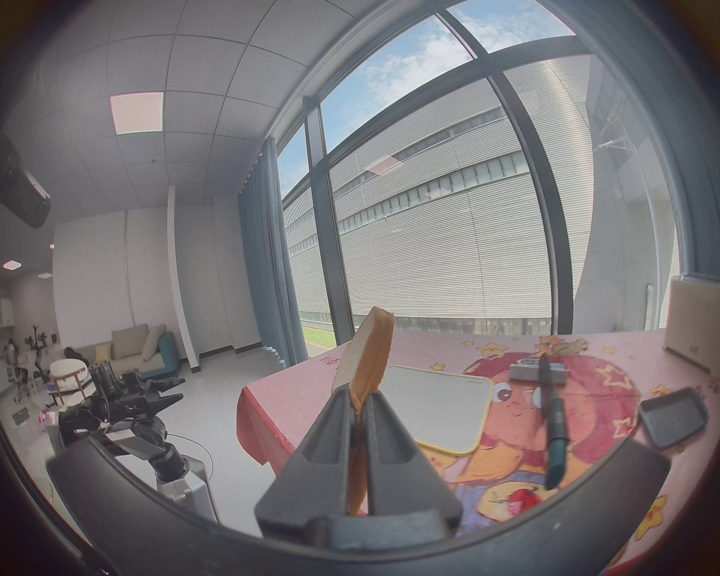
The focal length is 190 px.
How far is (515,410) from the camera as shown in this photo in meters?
0.204

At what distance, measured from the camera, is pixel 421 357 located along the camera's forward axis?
426mm

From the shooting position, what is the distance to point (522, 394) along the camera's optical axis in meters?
0.226

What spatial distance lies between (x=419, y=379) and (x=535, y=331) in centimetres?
49.1

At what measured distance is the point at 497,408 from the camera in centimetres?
22.0

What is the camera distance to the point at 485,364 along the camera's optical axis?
1.081ft

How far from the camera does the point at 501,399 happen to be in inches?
9.17

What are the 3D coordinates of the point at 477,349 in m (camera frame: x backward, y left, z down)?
(-0.389, -0.264, 0.139)

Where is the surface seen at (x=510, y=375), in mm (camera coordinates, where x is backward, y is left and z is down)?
(-272, -261, 152)

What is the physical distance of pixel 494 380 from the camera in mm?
277

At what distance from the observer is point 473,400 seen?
9.82 inches

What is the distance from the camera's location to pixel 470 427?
0.667 feet

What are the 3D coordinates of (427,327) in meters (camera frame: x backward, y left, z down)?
(-0.794, -0.285, 0.171)
